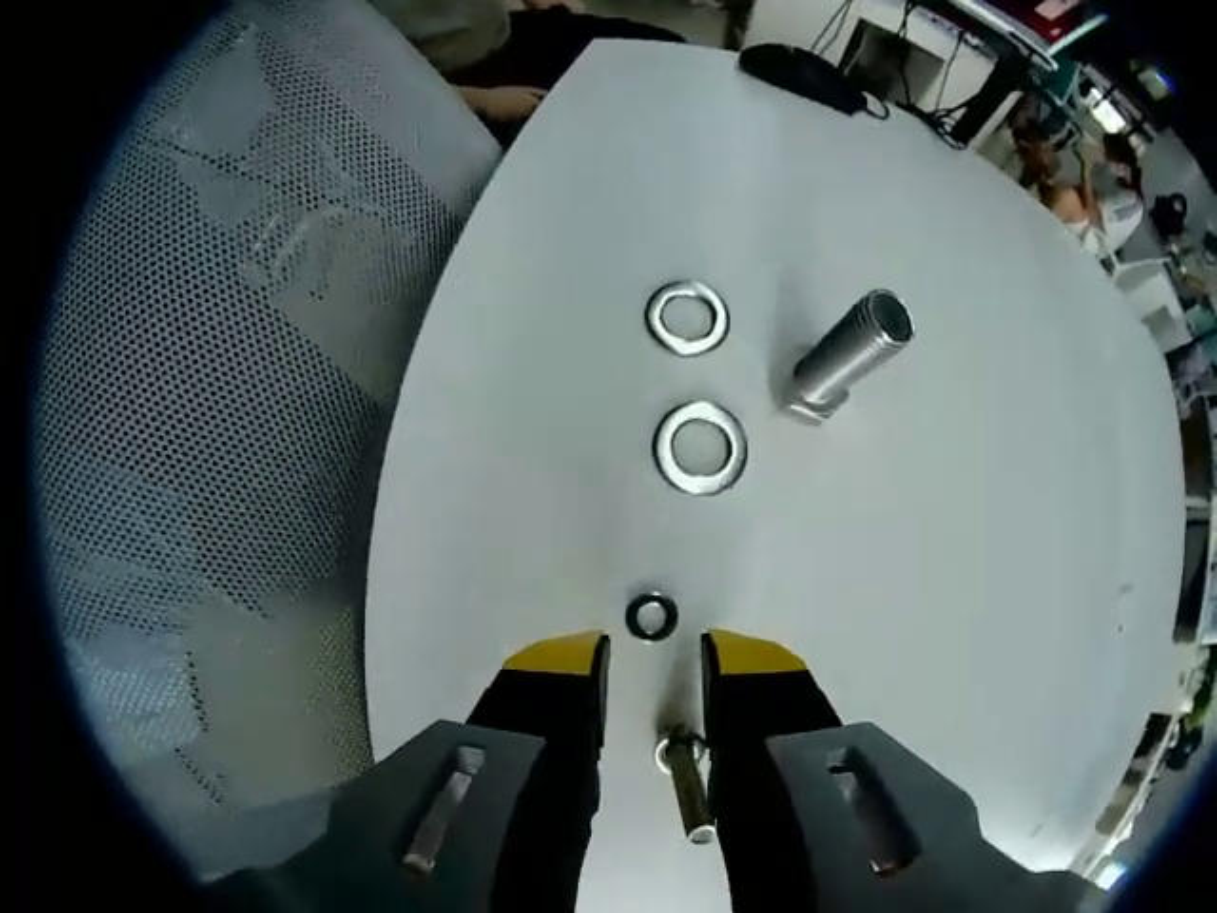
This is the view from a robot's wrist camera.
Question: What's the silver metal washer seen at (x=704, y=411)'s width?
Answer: 36 mm

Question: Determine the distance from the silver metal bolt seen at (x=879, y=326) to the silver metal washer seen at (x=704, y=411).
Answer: 76 mm

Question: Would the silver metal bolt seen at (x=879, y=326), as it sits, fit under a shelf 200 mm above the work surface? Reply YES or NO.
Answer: YES

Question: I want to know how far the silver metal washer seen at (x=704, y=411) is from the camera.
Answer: 155 mm

